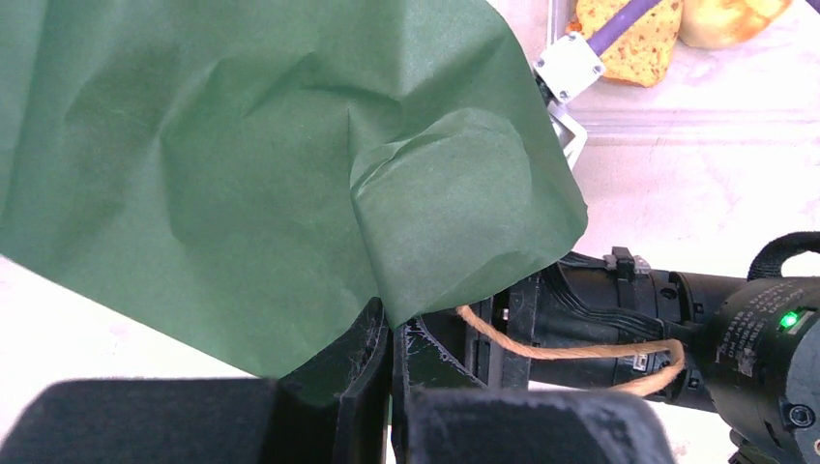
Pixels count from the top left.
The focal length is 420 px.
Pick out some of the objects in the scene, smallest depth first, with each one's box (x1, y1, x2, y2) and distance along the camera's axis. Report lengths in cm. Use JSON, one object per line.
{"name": "seasoned bread slice", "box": [568, 0, 684, 87], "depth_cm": 28.5}
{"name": "clear plastic tray", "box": [547, 0, 820, 144], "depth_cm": 32.3}

